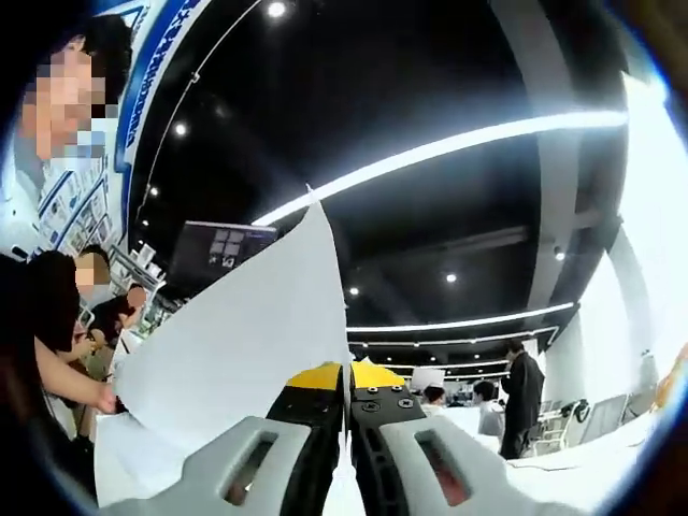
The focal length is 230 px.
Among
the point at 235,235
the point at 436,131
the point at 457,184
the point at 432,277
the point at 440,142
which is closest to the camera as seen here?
the point at 235,235

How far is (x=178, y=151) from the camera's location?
213.5 cm

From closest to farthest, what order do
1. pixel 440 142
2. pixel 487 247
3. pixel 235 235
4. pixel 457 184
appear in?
1. pixel 235 235
2. pixel 440 142
3. pixel 457 184
4. pixel 487 247

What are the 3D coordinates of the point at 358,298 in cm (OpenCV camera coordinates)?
(24.3, 66.6, 404.1)

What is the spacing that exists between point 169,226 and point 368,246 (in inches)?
149.32

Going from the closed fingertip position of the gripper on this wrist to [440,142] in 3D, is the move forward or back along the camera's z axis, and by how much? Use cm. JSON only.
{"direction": "forward", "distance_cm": 118.0}

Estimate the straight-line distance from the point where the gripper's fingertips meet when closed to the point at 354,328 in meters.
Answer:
4.933

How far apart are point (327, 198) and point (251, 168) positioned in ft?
3.238

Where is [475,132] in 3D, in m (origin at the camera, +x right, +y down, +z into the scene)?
(0.878, -0.865, 1.154)

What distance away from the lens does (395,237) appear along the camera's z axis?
9.164 ft

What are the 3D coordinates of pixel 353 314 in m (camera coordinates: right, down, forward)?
(0.168, 1.098, 4.595)

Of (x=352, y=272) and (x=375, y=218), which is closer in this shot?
(x=375, y=218)

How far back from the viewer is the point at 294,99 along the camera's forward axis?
5.417 feet

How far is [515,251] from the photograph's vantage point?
2383 mm

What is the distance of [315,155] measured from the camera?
6.952 ft

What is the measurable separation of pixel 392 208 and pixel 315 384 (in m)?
2.525

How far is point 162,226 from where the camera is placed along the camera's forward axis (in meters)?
3.446

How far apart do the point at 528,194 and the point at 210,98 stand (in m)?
3.542

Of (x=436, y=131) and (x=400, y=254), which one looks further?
(x=400, y=254)

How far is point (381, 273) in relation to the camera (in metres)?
3.380

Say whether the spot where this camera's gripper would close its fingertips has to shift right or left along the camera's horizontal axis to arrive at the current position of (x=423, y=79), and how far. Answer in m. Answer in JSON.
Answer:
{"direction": "right", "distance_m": 0.625}

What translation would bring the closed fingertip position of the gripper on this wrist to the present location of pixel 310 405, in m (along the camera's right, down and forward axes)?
(-0.024, -0.001, -0.056)

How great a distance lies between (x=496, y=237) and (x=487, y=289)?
1.127 metres

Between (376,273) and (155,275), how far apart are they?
14.491 ft

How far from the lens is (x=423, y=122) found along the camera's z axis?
64.49 inches

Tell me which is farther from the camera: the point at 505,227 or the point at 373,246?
the point at 373,246

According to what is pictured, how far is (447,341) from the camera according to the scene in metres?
4.850
